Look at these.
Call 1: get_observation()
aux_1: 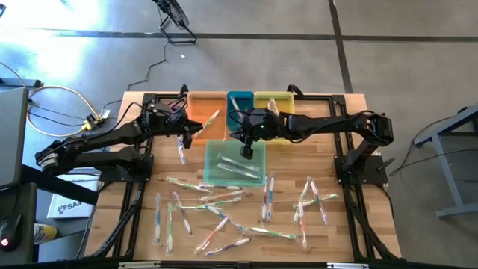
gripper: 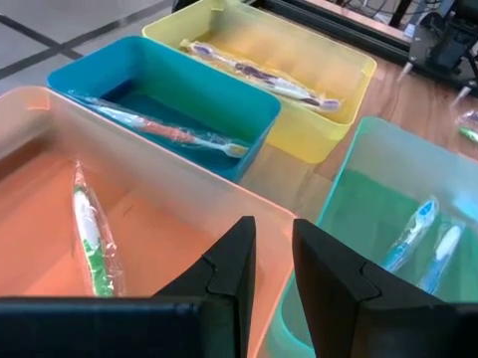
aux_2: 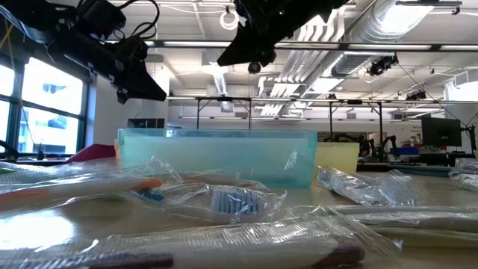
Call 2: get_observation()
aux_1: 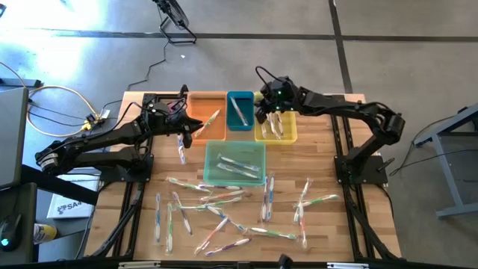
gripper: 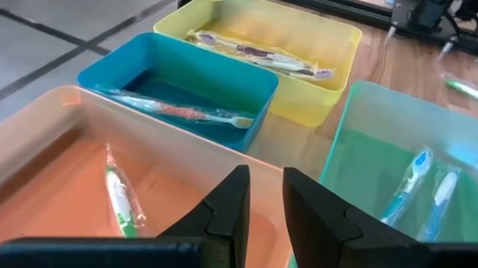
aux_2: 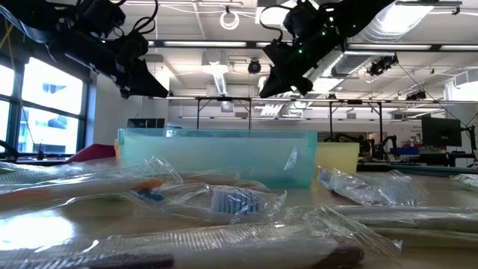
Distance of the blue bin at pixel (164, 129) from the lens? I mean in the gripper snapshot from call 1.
33.3 centimetres
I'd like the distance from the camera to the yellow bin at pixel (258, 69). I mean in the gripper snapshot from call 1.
46.0 centimetres
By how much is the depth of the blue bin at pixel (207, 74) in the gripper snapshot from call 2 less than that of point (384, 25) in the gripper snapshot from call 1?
35.9 centimetres
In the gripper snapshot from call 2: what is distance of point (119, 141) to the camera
31.0 centimetres
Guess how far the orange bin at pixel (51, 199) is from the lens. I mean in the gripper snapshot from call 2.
27.2 centimetres
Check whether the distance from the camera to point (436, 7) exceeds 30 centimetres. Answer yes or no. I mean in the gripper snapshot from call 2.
yes
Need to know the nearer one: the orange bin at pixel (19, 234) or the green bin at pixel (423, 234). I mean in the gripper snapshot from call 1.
the orange bin
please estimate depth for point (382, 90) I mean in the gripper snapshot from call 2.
33.7 centimetres
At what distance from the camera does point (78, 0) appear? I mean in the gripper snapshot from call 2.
270.4 centimetres
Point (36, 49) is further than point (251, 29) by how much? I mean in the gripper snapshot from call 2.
154.1 centimetres
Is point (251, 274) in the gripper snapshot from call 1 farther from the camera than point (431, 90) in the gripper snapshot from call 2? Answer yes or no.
no
